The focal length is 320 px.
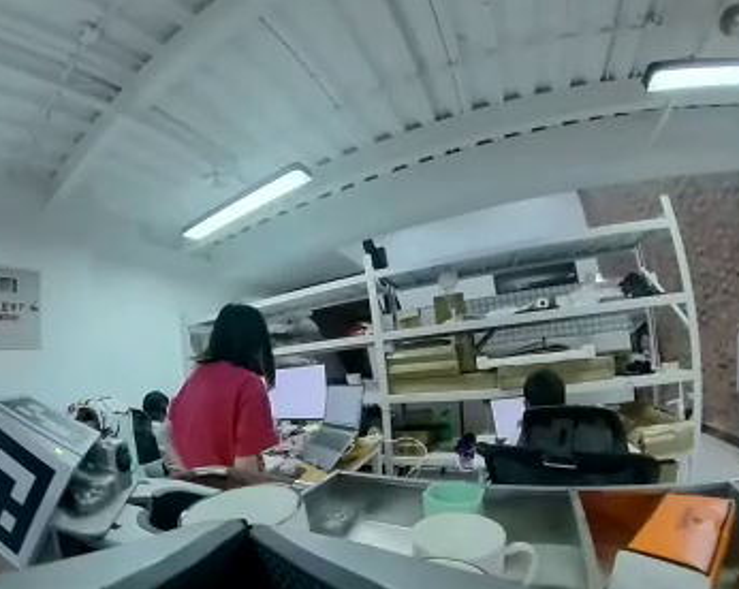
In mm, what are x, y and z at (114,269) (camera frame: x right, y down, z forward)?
(-2137, -317, 2228)

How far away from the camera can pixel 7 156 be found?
122.7cm

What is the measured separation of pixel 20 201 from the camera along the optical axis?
4.599 feet

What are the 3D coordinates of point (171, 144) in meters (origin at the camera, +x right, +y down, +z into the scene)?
(-1.249, -1.109, 1.900)

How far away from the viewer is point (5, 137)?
1.11 meters

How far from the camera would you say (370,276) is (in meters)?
2.26

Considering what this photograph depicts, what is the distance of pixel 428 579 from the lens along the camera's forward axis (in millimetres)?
65

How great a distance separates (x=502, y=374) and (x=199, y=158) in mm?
2417

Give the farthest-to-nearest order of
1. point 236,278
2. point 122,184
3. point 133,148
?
point 236,278 > point 122,184 > point 133,148

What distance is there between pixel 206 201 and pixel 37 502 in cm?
307.0

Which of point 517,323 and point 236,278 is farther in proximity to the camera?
point 236,278

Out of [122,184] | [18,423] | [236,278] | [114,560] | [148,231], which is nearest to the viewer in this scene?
[114,560]

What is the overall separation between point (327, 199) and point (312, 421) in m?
2.16

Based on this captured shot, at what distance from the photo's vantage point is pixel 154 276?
8.721ft

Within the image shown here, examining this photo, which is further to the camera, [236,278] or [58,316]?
[236,278]

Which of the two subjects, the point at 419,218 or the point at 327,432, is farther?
the point at 419,218

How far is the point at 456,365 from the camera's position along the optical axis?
6.580 feet

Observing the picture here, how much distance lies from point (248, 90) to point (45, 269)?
181.0 cm

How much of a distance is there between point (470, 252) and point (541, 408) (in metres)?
1.38

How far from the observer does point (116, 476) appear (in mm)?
130

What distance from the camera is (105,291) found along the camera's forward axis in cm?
208.5

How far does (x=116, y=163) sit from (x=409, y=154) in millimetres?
2127

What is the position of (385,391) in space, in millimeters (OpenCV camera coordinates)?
(121, 612, 2066)
